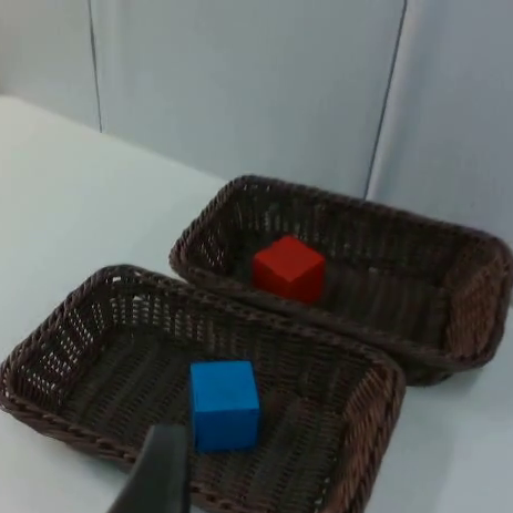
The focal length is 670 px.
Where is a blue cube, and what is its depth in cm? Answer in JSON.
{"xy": [223, 388], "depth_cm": 52.1}
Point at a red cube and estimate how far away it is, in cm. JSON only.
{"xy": [287, 270], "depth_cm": 61.9}
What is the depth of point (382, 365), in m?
0.533
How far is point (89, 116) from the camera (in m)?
0.966
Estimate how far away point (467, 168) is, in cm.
66.4
